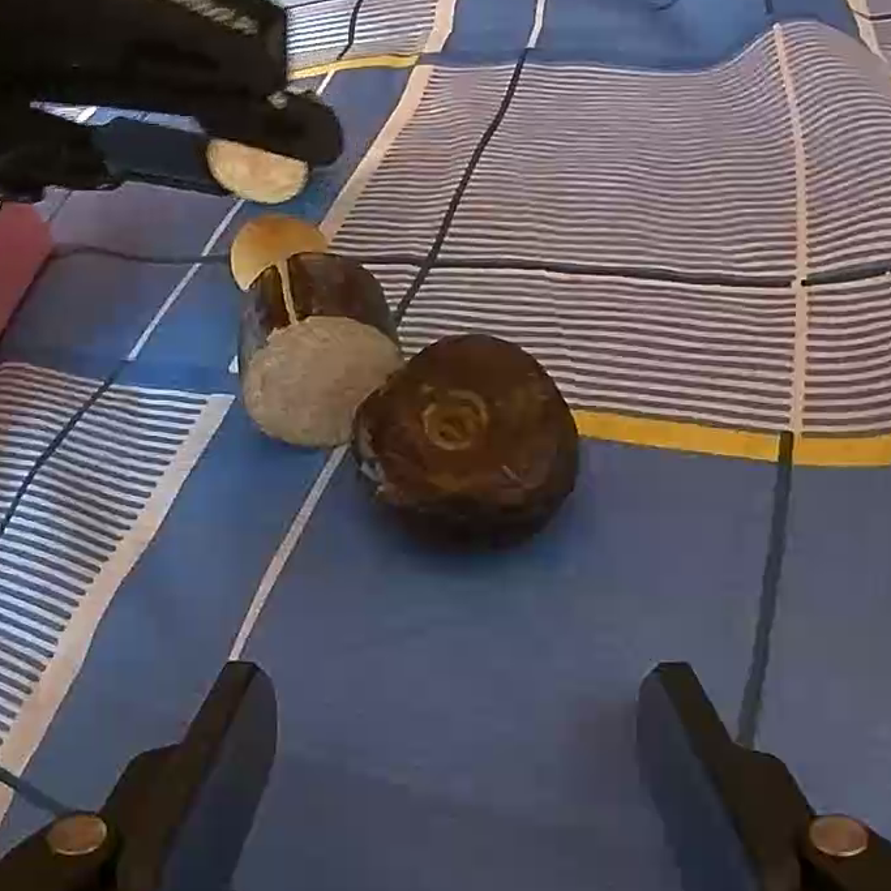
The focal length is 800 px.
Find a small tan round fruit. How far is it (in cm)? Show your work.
Location: (274, 235)
Edges: (230, 263), (311, 223)
Span in pixels = sqrt((311 - 230)**2 + (263 - 223)**2) = 90 px
Actual span ~ 2.4 cm
Depth = focal length * actual span / span in pixels = 800 * 2.4 / 90 = 21.3 cm
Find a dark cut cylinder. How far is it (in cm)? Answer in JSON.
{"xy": [317, 350], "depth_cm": 15.5}
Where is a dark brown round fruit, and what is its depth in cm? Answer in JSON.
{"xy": [470, 441], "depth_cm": 14.0}
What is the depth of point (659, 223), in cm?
19.4
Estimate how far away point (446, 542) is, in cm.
15.2
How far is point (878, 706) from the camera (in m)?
0.112
